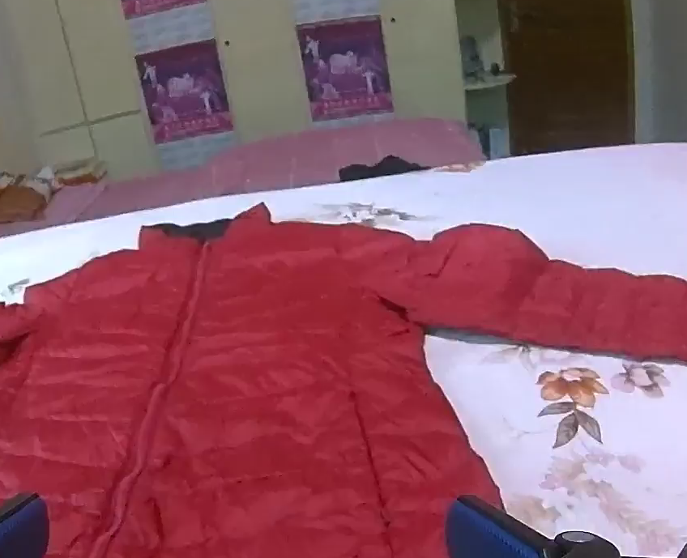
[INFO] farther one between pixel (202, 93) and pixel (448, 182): Pixel (202, 93)
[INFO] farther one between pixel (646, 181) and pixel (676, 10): Pixel (676, 10)
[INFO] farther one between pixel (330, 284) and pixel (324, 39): Pixel (324, 39)
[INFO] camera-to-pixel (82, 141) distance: 2.6 m
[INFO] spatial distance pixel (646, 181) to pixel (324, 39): 2.0 m
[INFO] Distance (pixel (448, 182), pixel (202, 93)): 2.0 m
